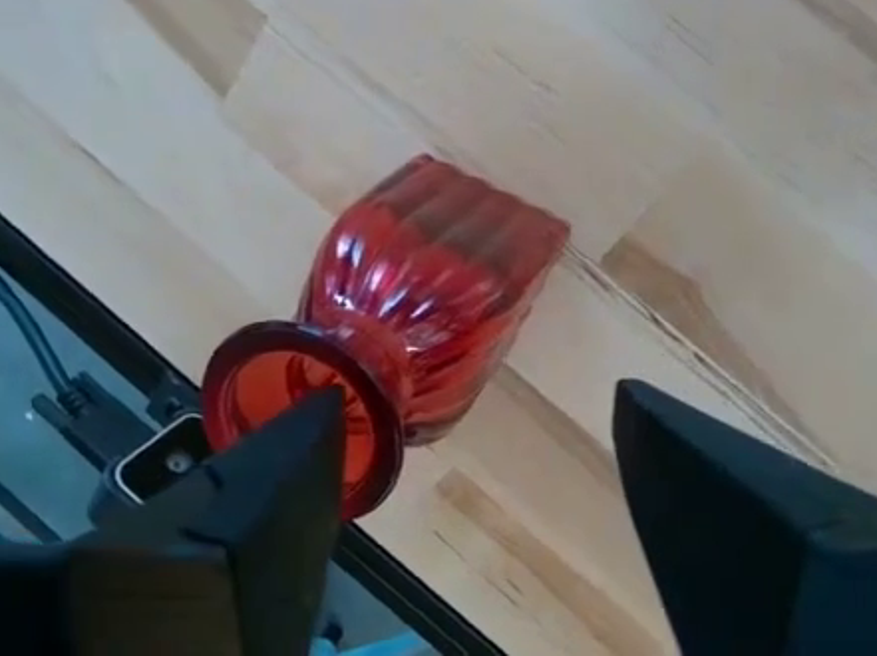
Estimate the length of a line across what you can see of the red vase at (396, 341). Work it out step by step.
Actual span ≈ 4.5 cm
Edge pixels: (314, 265), (468, 408)
Span in pixels = sqrt((468 - 314)^2 + (408 - 265)^2) = 210 px
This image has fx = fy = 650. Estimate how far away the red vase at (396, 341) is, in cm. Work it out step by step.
Depth = focal length * actual span / span in pixels = 650 * 4.5 / 210 = 13.9 cm
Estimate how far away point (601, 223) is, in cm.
18.8
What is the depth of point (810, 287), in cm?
17.6
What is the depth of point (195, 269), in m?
0.239
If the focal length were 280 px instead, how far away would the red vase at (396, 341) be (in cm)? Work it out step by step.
Depth = focal length * actual span / span in pixels = 280 * 4.5 / 210 = 6.0 cm
